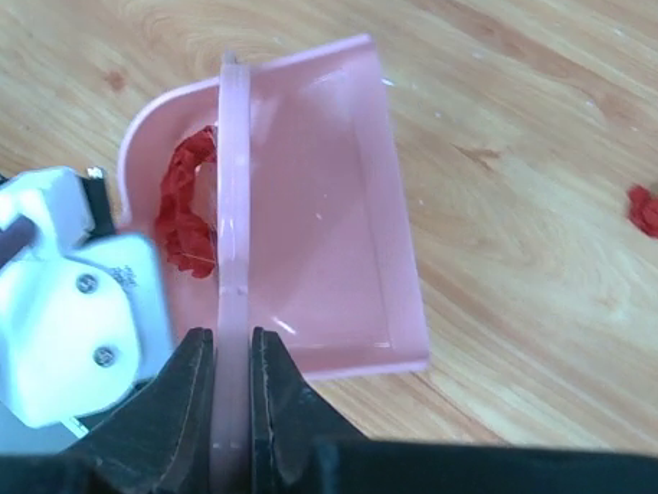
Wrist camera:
* **the surface at (197, 468)-the surface at (560, 238) closer to camera:** surface at (197, 468)
* **less depth (the surface at (318, 35) vs the surface at (98, 288)):** surface at (98, 288)
* **the surface at (331, 22) distance to camera (cm):** 41.0
* **Distance (the surface at (560, 238), the surface at (98, 288)) (cm):** 30.2
* **the surface at (100, 108) camera range (cm):** 44.8
